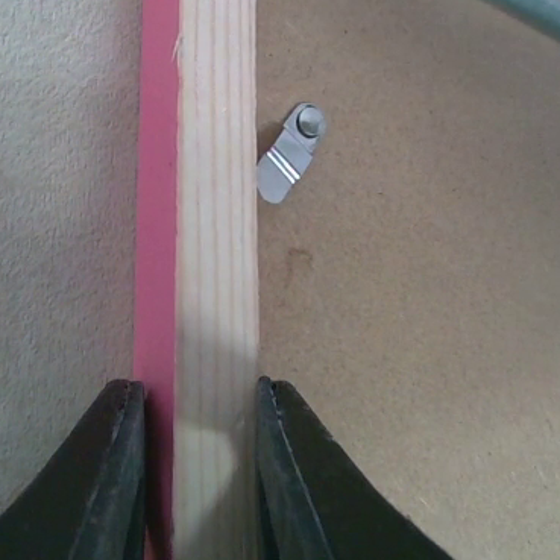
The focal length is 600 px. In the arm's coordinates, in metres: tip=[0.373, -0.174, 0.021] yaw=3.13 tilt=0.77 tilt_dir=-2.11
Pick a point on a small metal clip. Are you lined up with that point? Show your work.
Small metal clip: at (287, 160)
Where the gripper would land if it went straight down: (201, 416)
Offset right in the picture ≈ 0.016 m
Offset up in the picture ≈ 0.044 m
Picture right, in the arm's axes = (cos(yaw), sin(yaw)) = (cos(3.13), sin(3.13)) = (-1.000, 0.012)
Picture up, in the arm's axes = (-sin(yaw), cos(yaw)) = (-0.012, -1.000)
Move = offset right × picture right + offset up × picture up = 0.016 × (-1.000, 0.012) + 0.044 × (-0.012, -1.000) = (-0.017, -0.044) m
New position = tip + move = (0.373, -0.174) + (-0.017, -0.044) = (0.356, -0.218) m
Distance to move = √((-0.017)² + (-0.044)²) = 0.047 m
Lined up (within 0.02 m)? 0.047 ≥ 0.02, so no
